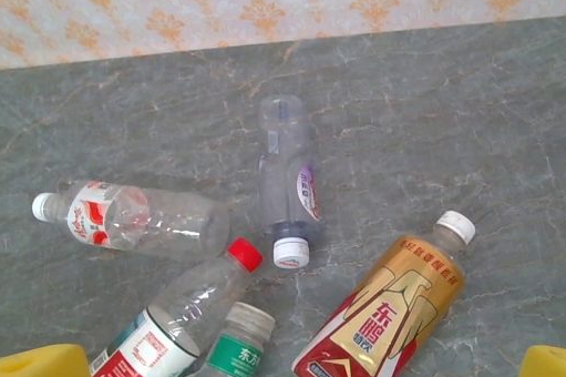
**Question:** For someone opposite the camera, to bring the gold label at <412, 286> closer to the red cap at <239, 250>, should I say move it to your left or right?
**Answer:** Right.

**Question:** To start with the leftmost of the two items in the image, which should the arm pick up, the red cap at <239, 250> or the gold label at <412, 286>?
**Answer:** The red cap.

